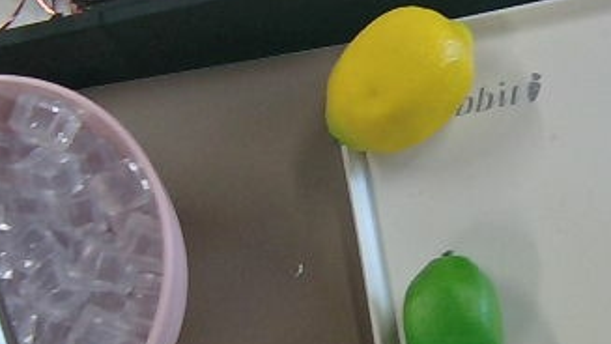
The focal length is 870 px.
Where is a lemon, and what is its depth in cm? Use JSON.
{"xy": [400, 81], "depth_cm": 43.9}
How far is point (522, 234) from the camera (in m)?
0.469
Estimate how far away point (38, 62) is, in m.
0.508
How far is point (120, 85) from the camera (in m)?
0.523
